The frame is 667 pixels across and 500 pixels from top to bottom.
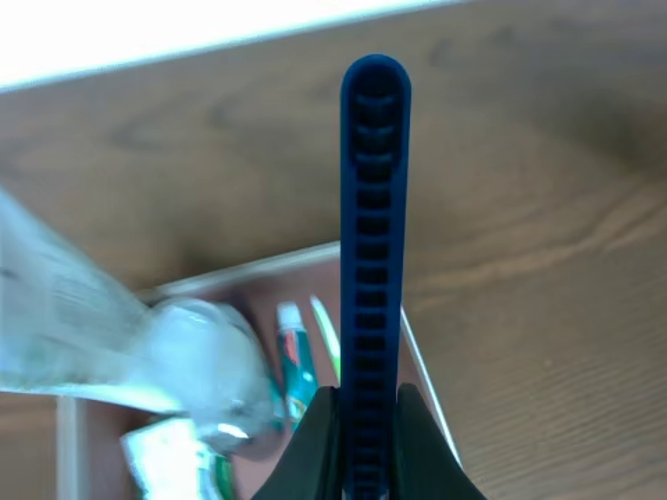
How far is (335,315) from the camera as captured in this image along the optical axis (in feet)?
1.15

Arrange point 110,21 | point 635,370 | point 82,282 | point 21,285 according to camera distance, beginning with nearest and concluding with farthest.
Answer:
point 21,285, point 82,282, point 635,370, point 110,21

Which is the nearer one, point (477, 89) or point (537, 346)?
point (537, 346)

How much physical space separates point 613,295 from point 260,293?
286 millimetres

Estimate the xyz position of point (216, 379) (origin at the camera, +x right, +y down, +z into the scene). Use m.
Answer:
(-0.052, 0.058, 0.204)

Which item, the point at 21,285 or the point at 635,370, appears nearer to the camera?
the point at 21,285

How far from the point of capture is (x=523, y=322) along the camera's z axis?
1.154 ft

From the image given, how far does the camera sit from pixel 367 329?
69mm

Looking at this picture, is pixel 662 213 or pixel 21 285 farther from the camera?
pixel 662 213

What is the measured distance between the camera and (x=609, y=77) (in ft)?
1.54

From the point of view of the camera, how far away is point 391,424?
0.233 feet

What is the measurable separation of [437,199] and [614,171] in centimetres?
17.7

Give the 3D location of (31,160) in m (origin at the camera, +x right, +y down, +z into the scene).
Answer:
(-0.280, -0.083, 0.430)

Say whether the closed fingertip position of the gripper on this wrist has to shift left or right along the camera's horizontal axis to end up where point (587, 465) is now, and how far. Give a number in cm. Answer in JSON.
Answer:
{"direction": "right", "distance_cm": 17.4}

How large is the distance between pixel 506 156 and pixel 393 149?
407 millimetres

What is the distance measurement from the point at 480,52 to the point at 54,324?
18.93 inches

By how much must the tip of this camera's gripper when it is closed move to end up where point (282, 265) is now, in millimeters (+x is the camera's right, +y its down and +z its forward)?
(-35, -24, 185)

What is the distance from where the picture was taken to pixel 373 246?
0.06 meters

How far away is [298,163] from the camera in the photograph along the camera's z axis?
1.392 feet

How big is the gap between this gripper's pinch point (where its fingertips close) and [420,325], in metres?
0.27

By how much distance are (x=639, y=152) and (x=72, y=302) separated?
48.5 cm

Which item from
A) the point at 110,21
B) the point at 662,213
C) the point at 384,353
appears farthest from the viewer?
the point at 110,21

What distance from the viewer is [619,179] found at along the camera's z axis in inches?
16.15

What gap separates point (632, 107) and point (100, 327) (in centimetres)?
51.5

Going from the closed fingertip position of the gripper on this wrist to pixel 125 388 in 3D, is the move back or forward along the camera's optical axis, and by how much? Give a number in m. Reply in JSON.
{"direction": "forward", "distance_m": 0.112}

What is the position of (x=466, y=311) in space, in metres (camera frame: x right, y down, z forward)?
(0.107, 0.050, 0.357)

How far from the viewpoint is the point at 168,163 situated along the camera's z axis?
426 millimetres
